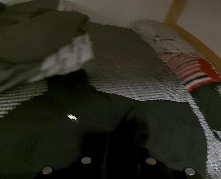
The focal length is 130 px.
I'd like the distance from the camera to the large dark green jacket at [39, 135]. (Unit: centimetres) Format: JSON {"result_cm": 24.0}
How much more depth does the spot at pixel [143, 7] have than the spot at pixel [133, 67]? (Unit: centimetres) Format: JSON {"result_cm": 40.4}
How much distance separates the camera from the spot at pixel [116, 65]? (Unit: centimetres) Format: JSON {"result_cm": 57.0}
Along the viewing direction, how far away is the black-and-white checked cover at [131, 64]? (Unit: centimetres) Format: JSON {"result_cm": 61.5}
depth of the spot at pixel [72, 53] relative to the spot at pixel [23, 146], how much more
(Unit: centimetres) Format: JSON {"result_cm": 22.5}
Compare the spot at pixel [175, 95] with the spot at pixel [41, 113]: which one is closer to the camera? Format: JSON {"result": "spot at pixel [41, 113]"}
